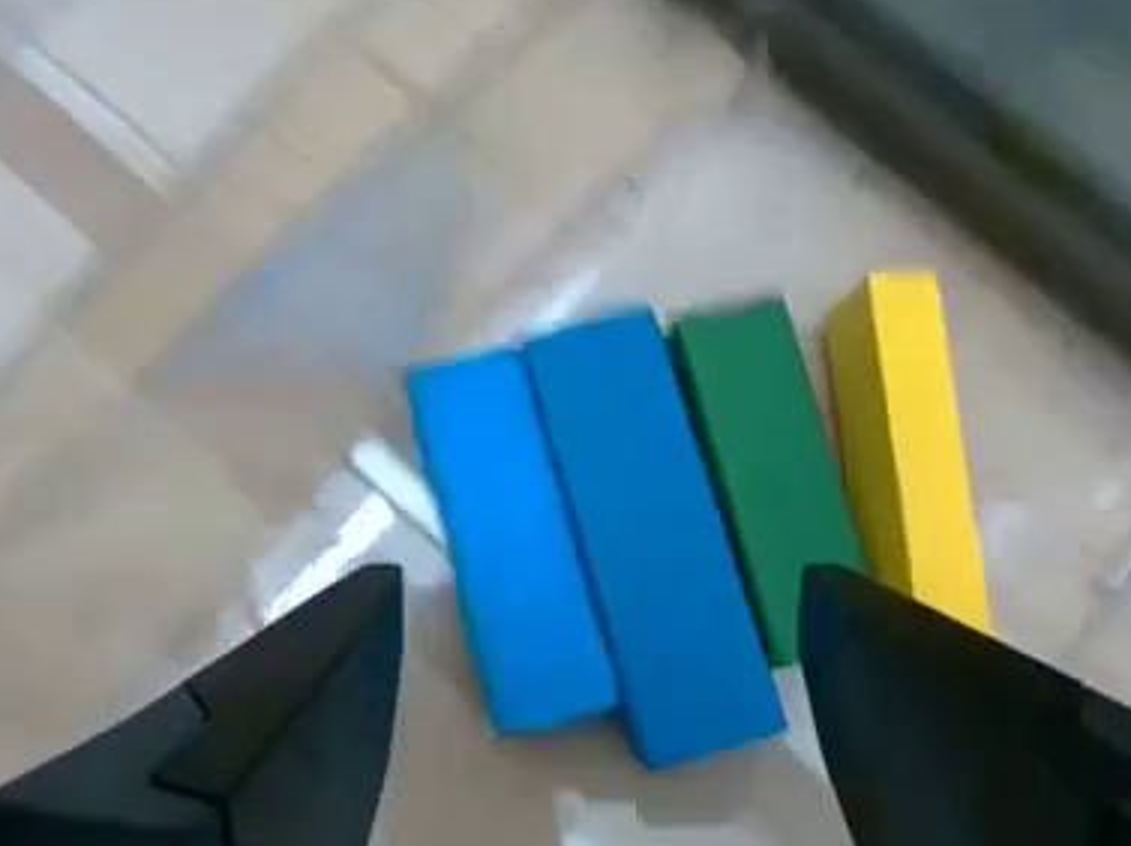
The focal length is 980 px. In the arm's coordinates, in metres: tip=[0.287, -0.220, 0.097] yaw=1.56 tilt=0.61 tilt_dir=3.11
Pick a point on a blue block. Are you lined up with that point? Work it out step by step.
Blue block: at (673, 607)
Where the gripper would land if lowered straight down: (563, 632)
Offset right in the image ≈ 0.021 m
Offset up in the image ≈ 0.004 m
Image right, in the arm's axes = (cos(yaw), sin(yaw)) = (cos(1.56), sin(1.56)) = (0.011, 1.000)
Image up, in the arm's axes = (-sin(yaw), cos(yaw)) = (-1.000, 0.011)
Move = offset right · image right + offset up · image up = 0.021 · (0.011, 1.000) + 0.004 · (-1.000, 0.011) = (-0.004, 0.021) m
New position = tip + move = (0.287, -0.220) + (-0.004, 0.021) = (0.283, -0.199) m
Length of the move = √((-0.004)² + 0.021²) = 0.021 m
Lined up (within 0.02 m)? 0.021 ≥ 0.02, so no
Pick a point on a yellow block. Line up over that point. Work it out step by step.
Yellow block: at (886, 346)
Where the gripper would land if lowered straight down: (563, 632)
Offset right in the image ≈ 0.066 m
Offset up in the image ≈ 0.057 m
Image right, in the arm's axes = (cos(yaw), sin(yaw)) = (cos(1.56), sin(1.56)) = (0.011, 1.000)
Image up, in the arm's axes = (-sin(yaw), cos(yaw)) = (-1.000, 0.011)
Move = offset right · image right + offset up · image up = 0.066 · (0.011, 1.000) + 0.057 · (-1.000, 0.011) = (-0.056, 0.067) m
New position = tip + move = (0.287, -0.220) + (-0.056, 0.067) = (0.231, -0.153) m
Length of the move = √((-0.056)² + 0.067²) = 0.087 m
Already lined up (within 0.02 m)? 0.087 ≥ 0.02, so no
